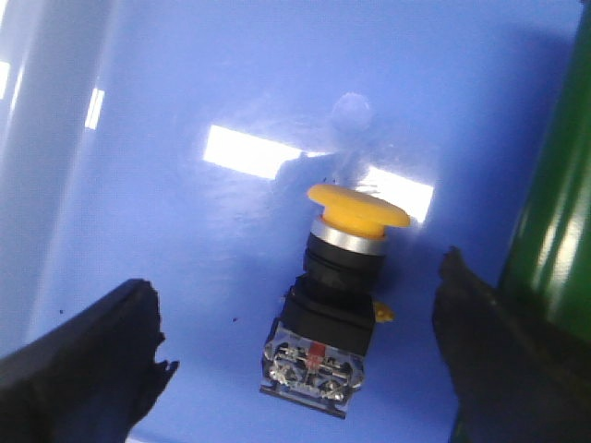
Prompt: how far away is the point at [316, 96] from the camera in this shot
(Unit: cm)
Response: It's 18.2cm away.

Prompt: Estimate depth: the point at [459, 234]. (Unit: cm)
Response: Close to 18.0cm.

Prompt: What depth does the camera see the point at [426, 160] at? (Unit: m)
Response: Maybe 0.180m.

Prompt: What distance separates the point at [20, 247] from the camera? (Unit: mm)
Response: It's 183mm away.

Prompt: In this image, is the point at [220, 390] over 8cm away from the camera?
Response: Yep.

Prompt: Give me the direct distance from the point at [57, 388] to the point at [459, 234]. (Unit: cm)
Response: Roughly 15.0cm in a straight line.

